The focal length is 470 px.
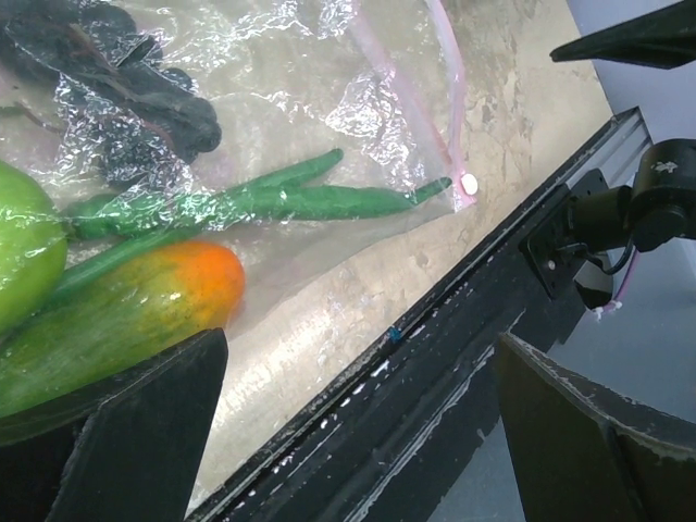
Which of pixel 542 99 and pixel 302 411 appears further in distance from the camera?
pixel 542 99

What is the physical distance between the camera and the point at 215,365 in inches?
5.54

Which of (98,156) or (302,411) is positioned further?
(302,411)

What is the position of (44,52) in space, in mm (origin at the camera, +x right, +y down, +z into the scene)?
(-111, -76, 179)

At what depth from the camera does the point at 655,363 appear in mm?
561

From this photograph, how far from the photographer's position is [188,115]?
222 mm

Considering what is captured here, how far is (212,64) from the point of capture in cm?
30.3

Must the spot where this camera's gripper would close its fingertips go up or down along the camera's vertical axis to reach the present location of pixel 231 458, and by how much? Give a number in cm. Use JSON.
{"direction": "down", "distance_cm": 8.8}

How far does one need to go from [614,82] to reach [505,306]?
0.464 meters

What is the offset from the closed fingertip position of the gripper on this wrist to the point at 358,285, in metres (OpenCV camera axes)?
(0.005, -0.007, 0.194)

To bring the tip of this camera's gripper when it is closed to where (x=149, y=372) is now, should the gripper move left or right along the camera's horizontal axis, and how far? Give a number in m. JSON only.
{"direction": "left", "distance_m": 0.047}

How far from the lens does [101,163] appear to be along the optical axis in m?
0.192

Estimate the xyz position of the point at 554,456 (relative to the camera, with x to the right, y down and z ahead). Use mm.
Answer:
(42, 40, 93)

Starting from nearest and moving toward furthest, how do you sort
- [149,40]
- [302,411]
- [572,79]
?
[149,40], [302,411], [572,79]

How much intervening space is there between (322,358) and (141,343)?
137 mm

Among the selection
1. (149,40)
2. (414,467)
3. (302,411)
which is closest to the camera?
(149,40)

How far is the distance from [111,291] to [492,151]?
37.4cm

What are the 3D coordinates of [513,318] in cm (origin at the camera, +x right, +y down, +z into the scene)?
(15.4, 5.3, 42.3)

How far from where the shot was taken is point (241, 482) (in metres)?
0.273

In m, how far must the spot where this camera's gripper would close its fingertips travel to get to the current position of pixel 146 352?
0.107

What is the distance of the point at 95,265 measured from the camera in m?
0.199

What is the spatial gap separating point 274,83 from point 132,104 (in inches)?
5.76

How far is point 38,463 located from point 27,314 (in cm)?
13.9

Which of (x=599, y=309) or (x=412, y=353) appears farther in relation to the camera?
(x=599, y=309)

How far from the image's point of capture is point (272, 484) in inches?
11.02

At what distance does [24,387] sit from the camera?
0.182 metres

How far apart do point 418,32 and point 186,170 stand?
29.8 cm
